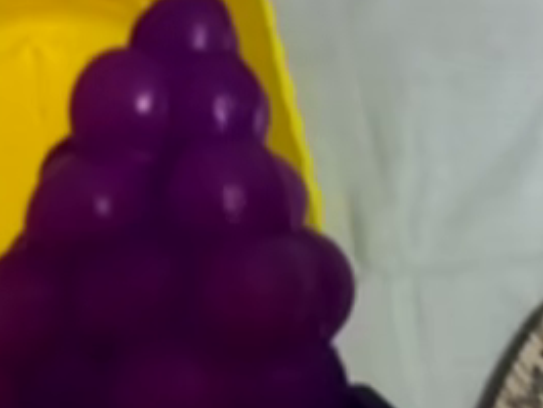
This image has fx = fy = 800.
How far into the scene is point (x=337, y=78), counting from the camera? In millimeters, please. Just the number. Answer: 432
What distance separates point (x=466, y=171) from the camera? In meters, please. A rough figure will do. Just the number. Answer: 0.43
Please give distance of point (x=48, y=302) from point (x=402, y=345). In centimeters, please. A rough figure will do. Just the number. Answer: 30
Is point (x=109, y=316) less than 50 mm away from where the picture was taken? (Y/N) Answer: N
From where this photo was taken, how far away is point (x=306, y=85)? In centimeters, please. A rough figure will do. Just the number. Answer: 43
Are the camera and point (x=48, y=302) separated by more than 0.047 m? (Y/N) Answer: Y
